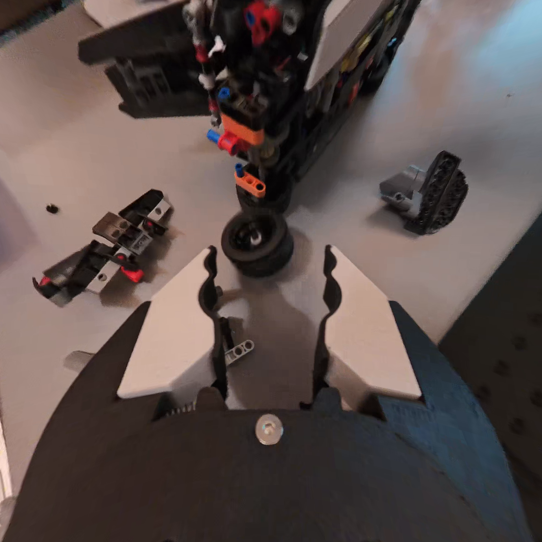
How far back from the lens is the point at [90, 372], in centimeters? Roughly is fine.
Around 6 centimeters
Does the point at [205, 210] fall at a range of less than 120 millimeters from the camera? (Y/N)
N
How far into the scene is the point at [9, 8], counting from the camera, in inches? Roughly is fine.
Around 10 inches
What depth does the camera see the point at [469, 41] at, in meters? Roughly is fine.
Around 0.23 meters
